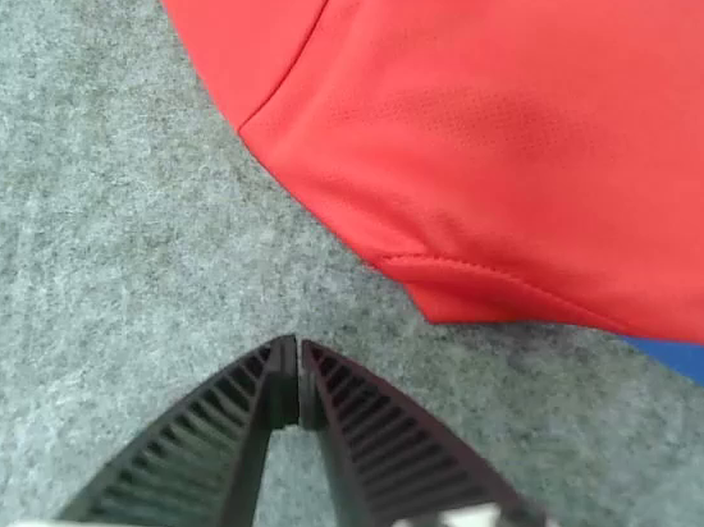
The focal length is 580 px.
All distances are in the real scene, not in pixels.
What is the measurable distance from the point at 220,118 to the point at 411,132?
69mm

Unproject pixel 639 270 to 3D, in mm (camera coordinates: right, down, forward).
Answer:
(65, 2, 135)

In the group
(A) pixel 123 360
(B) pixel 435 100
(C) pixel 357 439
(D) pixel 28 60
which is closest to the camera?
(C) pixel 357 439

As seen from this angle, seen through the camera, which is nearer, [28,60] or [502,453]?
[502,453]

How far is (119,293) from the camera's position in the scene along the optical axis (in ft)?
0.525

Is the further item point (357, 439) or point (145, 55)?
point (145, 55)

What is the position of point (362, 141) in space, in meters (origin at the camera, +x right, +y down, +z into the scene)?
(0.003, -0.029, 0.138)

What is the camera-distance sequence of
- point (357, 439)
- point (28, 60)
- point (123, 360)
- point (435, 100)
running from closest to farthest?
1. point (357, 439)
2. point (435, 100)
3. point (123, 360)
4. point (28, 60)

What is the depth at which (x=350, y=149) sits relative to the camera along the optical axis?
0.454ft

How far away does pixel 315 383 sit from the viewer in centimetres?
11.8

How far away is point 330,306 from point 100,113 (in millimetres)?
93

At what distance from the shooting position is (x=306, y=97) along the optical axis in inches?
5.76

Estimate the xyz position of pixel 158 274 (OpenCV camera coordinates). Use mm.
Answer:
(-55, 3, 162)

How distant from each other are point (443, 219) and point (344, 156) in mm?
28

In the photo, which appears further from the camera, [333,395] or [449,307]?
[449,307]

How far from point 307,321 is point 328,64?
0.226ft

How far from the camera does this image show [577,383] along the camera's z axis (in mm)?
157

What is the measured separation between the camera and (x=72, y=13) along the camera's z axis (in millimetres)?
184

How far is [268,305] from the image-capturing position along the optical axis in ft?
0.526

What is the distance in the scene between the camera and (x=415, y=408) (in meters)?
0.105

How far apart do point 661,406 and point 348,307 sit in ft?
0.281

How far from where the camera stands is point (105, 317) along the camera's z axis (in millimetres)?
158

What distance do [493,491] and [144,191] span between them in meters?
0.129
